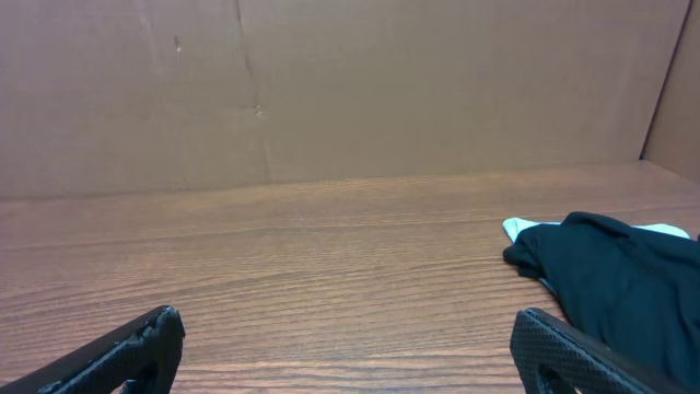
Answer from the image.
gripper lateral delta to the fabric @ 618,268 - Right by 24.2cm
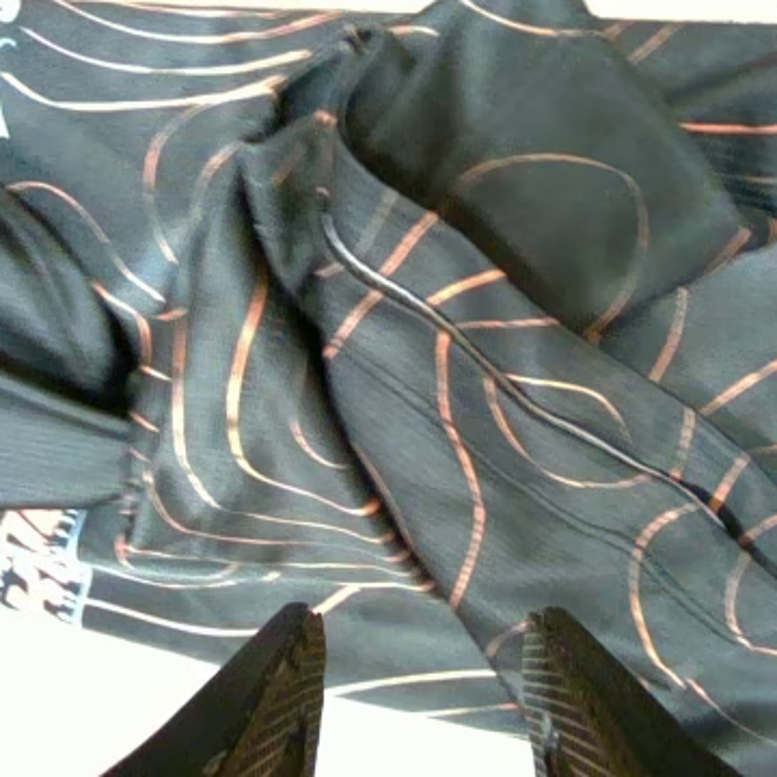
gripper lateral delta to the fabric @ 611,333 - Right by 4.4cm
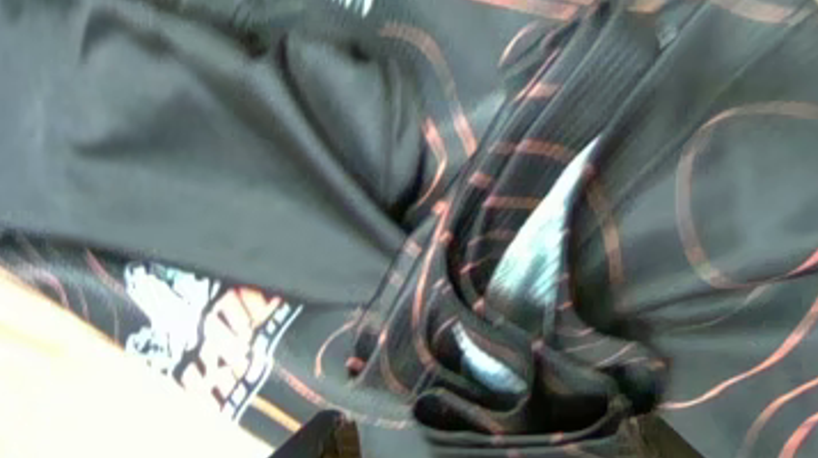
gripper lateral delta to the fabric @ 257,90 - Left by 6.0cm
